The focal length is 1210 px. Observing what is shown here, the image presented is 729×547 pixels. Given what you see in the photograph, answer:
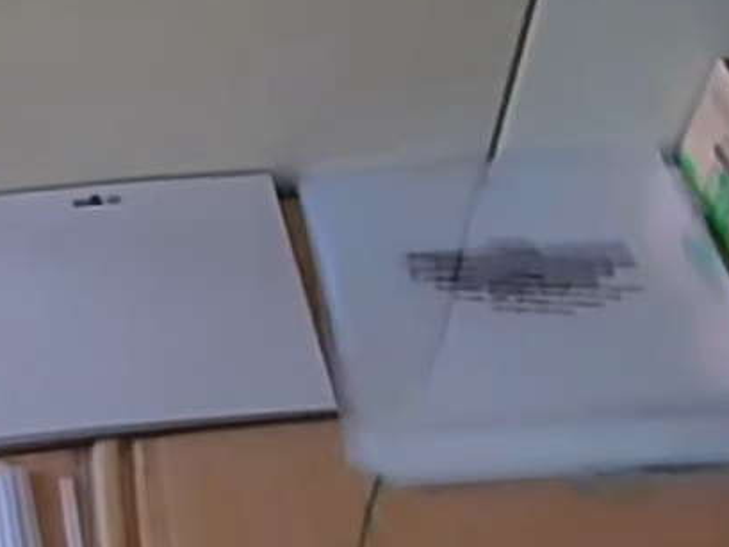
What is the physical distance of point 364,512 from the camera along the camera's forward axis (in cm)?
53.9

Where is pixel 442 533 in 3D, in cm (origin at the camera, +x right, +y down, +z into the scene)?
(3.1, 11.2, 53.5)

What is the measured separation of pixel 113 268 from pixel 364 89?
0.625 ft

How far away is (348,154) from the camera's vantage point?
28.59 inches

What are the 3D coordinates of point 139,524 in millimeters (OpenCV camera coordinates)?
(-98, 109, 516)

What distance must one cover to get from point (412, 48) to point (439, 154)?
64mm

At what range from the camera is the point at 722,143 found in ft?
2.254

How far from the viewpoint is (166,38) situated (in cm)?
71.2

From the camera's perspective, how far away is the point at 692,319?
74.8 centimetres

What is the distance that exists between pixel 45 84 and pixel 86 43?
35 mm

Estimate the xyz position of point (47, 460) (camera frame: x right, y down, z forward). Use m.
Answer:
(-0.143, 0.084, 0.529)

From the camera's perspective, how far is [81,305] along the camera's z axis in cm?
59.4

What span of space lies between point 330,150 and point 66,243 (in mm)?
179

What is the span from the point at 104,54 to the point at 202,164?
8.9cm

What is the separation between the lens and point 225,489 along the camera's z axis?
536mm

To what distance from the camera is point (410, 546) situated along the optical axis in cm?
52.9

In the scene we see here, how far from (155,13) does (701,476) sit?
385mm

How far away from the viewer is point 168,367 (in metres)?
0.572
